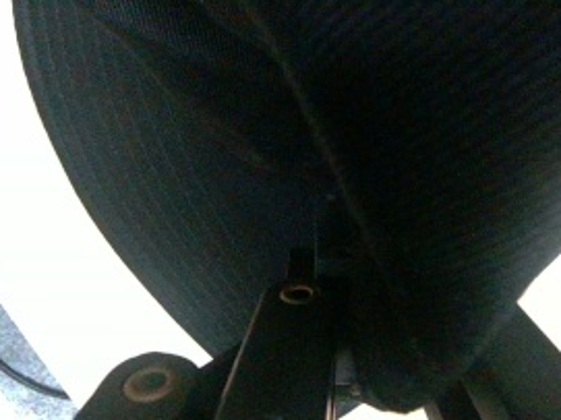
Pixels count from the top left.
How far back from the lens is the spot at <543, 296>? (Unit: inches) Digits only.

7.8

Is the camera closer to the spot at <58, 214> than to the spot at <40, 377>?

yes

Need depth of the spot at <7, 87> from the camera. (Unit: inches) Digits only.

7.1

When you look at this photo, can you tell me which of the two, the spot at <11, 387> or the spot at <100, 284>, is positioned farther away from the camera that took it?

spot at <11, 387>

What's the straight distance from the spot at <7, 87> over to the spot at <58, 214>? (Unit: inches) Digits only.

2.0

